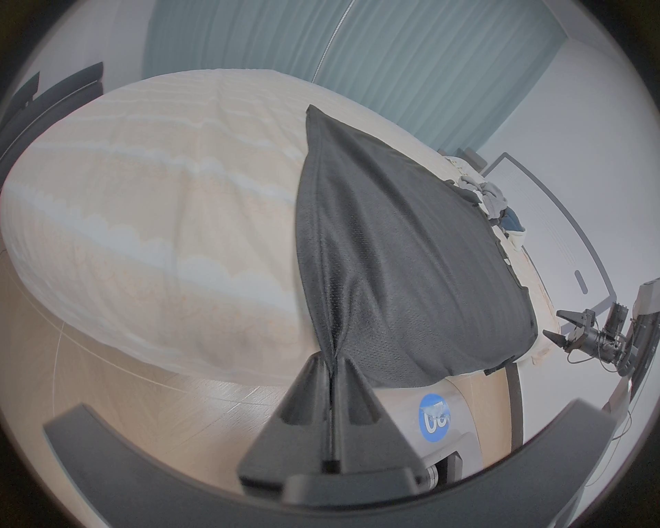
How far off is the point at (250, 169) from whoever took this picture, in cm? Depth: 12.9 centimetres.
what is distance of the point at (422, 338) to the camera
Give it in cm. It's 13.3 centimetres away.
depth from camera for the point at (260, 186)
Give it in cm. About 12.4 centimetres.
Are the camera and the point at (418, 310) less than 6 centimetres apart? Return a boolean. False
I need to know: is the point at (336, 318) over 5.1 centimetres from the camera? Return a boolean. True
